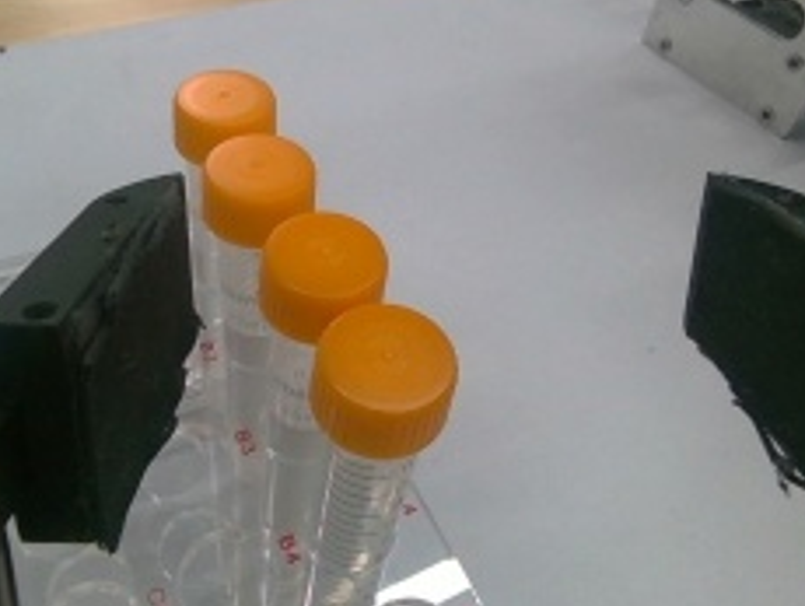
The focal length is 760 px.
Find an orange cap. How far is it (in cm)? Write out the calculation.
Position in the image: (386, 359)
Endpoints: (385, 306), (385, 457)
Size in pixels = 457 − 306 = 151 px
Real size ≈ 2.2 cm
Distance = focal length × real size / size in pixels = 760 × 2.2 / 151 = 11.1 cm
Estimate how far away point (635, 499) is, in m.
0.228
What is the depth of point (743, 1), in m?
0.383
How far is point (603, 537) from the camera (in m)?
0.218
